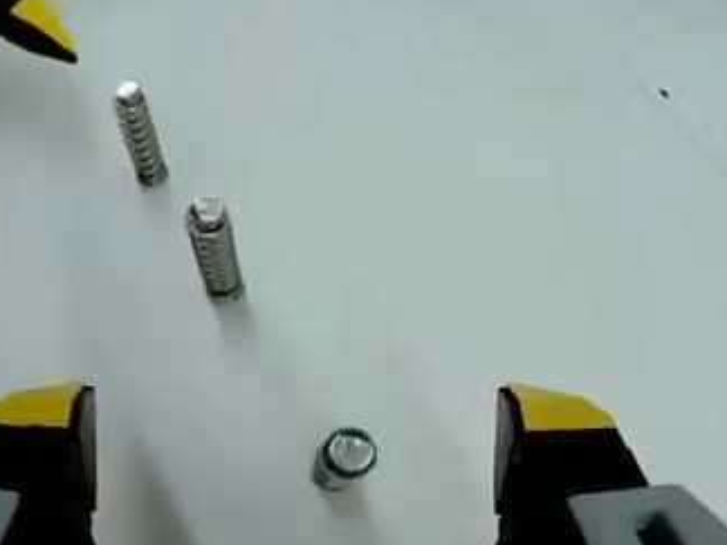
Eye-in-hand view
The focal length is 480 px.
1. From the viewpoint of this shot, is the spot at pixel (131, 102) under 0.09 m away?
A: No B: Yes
A
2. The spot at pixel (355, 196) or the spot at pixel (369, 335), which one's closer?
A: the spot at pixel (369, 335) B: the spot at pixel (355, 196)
A
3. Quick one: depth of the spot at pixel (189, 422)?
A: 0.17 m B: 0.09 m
A
